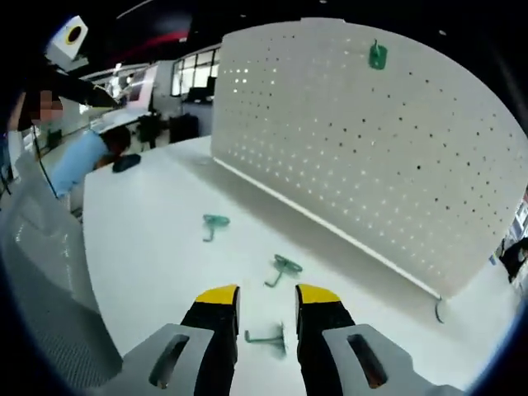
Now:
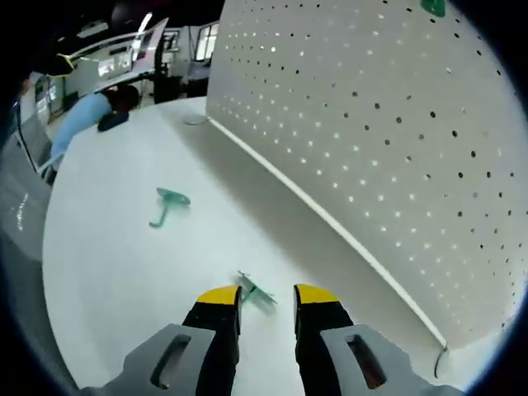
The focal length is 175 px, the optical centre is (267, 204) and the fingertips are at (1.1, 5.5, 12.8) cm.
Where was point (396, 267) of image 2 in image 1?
[392, 255]
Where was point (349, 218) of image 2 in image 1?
[348, 225]
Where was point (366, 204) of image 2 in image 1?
[358, 213]
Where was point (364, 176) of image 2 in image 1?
[351, 195]
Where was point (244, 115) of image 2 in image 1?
[247, 155]
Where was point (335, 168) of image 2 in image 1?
[331, 193]
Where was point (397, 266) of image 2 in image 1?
[392, 253]
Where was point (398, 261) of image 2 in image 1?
[391, 249]
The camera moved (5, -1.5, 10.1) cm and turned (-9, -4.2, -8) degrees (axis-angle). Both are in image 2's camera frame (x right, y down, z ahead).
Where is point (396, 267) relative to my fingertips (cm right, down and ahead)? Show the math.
Same point in image 1: (392, 255)
Lens distortion: too large to triangulate
Estimated depth ≈ 15.9 cm
Right of the camera ≈ 15.6 cm
Down from the camera ≈ 7.7 cm
Offset = (right, down, depth) - fingertips = (15.6, 7.7, 15.9) - (1.1, 5.5, 12.8) = (14.5, 2.2, 3.1) cm
Between the fingers? no
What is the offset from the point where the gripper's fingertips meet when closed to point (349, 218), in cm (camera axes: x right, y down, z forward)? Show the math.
Same point in image 1: (348, 225)
Lens distortion: too large to triangulate
Estimated depth ≈ 19.4 cm
Right of the camera ≈ 9.9 cm
Down from the camera ≈ 1.7 cm
Offset = (right, down, depth) - fingertips = (9.9, 1.7, 19.4) - (1.1, 5.5, 12.8) = (8.8, -3.8, 6.6) cm
Between the fingers? no
